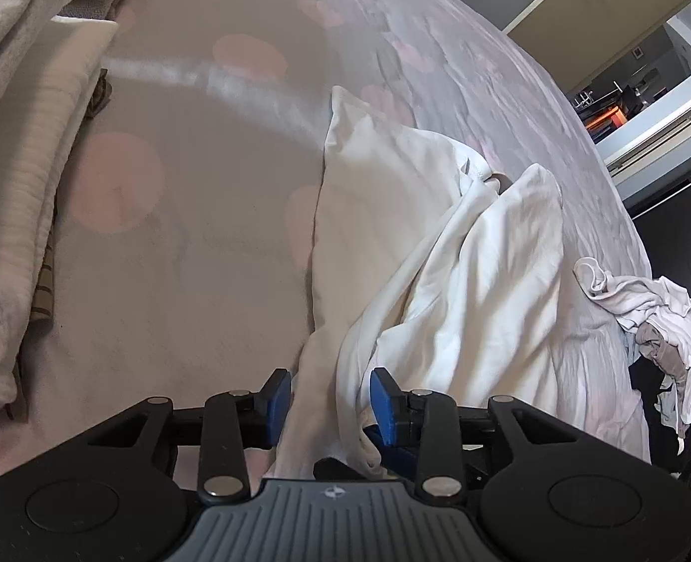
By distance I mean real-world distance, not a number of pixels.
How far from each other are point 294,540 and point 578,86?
273.0 centimetres

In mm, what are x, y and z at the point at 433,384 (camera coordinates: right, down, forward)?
(51, 59, 204)

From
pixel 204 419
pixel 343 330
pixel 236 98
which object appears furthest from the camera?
pixel 236 98

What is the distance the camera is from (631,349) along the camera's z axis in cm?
47.9

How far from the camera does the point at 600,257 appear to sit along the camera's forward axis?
552 mm

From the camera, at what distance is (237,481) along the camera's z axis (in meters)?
0.060

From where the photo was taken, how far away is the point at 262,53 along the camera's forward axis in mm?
297

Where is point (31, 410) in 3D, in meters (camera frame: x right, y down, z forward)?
(-0.146, 0.060, 0.119)

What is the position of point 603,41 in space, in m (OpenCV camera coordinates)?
(1.549, -1.431, 1.465)

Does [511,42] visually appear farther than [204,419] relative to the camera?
Yes

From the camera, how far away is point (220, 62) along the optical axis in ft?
0.875

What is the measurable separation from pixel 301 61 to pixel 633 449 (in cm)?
68.9

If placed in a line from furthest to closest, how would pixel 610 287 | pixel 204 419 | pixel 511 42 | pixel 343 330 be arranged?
pixel 511 42, pixel 610 287, pixel 343 330, pixel 204 419

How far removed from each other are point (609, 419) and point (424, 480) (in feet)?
1.603

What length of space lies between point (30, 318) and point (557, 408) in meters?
0.424

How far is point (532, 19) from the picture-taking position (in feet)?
4.589

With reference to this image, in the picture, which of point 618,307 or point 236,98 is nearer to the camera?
point 236,98

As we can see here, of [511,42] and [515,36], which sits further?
[515,36]

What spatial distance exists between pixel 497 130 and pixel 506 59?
0.482 m

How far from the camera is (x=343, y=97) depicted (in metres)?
0.315

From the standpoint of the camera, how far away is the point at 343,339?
224 millimetres

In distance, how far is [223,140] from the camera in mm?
239

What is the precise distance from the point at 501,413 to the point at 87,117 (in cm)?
27.6
